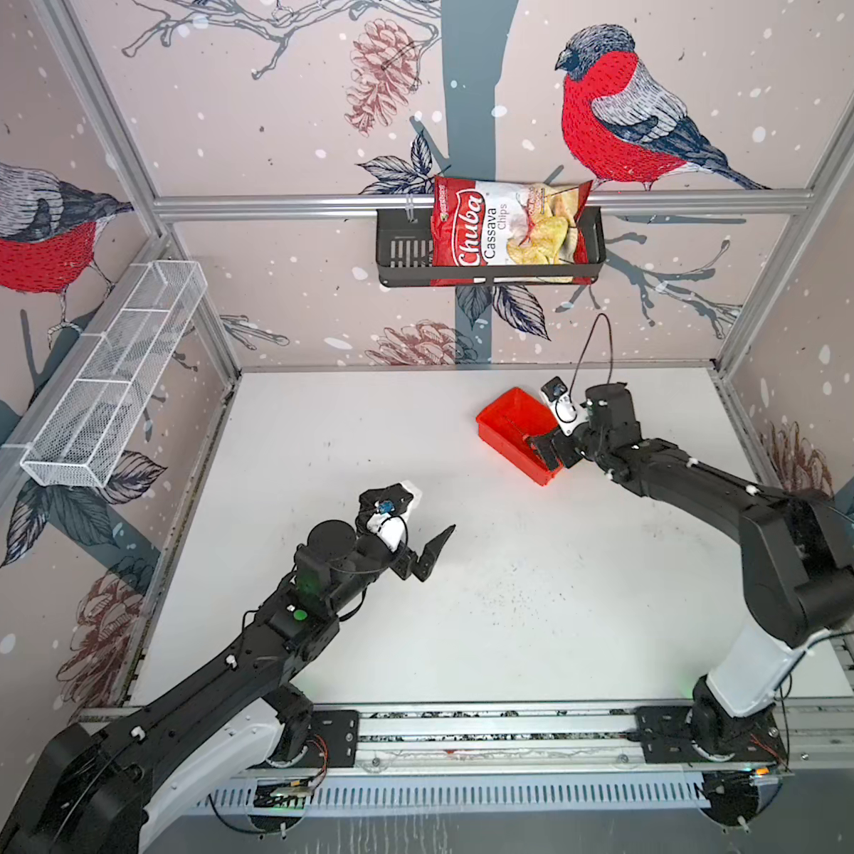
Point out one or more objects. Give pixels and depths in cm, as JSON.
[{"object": "red cassava chips bag", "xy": [477, 222], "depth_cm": 89.0}, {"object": "white wire mesh shelf", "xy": [80, 445], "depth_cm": 70.6}]
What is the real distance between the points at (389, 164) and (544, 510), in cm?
69.8
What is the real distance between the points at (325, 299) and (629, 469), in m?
0.746
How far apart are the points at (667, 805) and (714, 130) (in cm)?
103.0
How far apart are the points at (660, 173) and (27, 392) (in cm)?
106.2
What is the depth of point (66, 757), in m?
0.417
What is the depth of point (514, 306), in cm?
116.3
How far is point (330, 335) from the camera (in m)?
1.214
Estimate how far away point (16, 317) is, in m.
0.687
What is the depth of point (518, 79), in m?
0.829
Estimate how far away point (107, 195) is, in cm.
85.0
